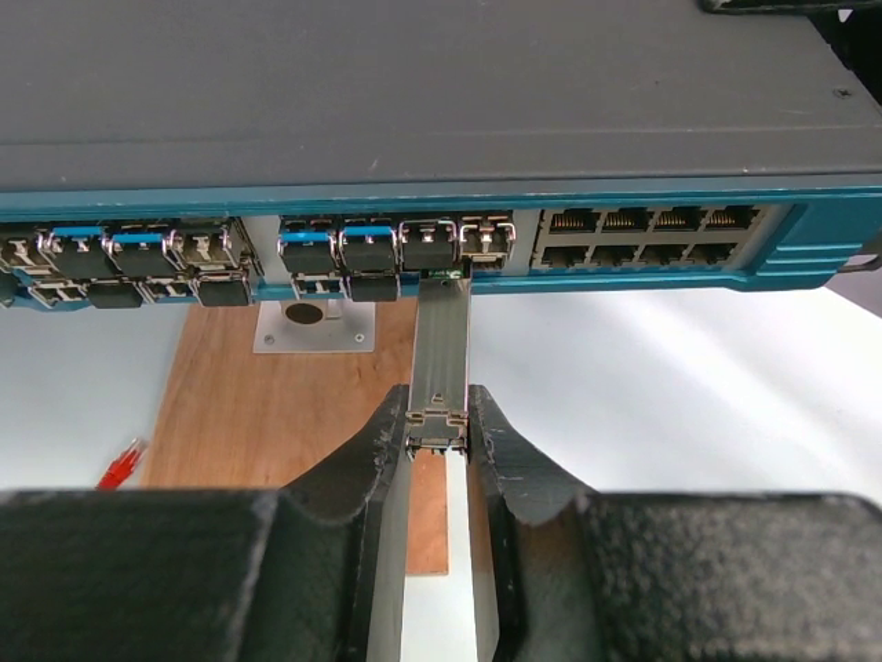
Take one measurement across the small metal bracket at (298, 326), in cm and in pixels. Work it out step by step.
True size ≈ 9.9 cm
Opposite edges: (257, 326), (374, 326)
Size in pixels = 374 − 257 = 117 px
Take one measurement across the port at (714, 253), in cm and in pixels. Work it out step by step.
True size ≈ 1.2 cm
Opposite edges: (689, 253), (731, 253)
Size in pixels = 731 − 689 = 42 px
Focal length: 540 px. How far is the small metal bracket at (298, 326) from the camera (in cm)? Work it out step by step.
Depth = focal length × true size ÷ size in pixels = 540 × 9.9 ÷ 117 = 45.7 cm
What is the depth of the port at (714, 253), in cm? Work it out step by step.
Depth = focal length × true size ÷ size in pixels = 540 × 1.2 ÷ 42 = 15.4 cm
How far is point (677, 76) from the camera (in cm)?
14.9
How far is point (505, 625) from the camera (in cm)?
6.4
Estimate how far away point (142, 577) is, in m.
0.031
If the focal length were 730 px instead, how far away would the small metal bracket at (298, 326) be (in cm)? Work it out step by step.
Depth = focal length × true size ÷ size in pixels = 730 × 9.9 ÷ 117 = 61.8 cm
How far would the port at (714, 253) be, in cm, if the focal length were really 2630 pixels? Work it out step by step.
Depth = focal length × true size ÷ size in pixels = 2630 × 1.2 ÷ 42 = 75.1 cm
